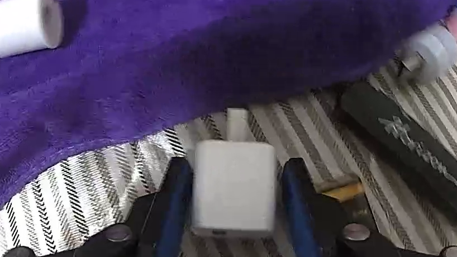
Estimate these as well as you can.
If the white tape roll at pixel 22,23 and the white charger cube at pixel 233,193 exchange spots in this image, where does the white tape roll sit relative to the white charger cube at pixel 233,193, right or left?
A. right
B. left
A. right

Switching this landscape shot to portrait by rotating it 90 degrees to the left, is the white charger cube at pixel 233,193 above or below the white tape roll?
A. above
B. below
A. above

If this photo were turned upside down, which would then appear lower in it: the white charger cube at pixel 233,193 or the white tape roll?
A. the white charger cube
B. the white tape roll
B. the white tape roll

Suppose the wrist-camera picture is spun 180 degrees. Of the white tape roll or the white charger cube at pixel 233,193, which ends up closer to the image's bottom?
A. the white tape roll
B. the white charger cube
A. the white tape roll

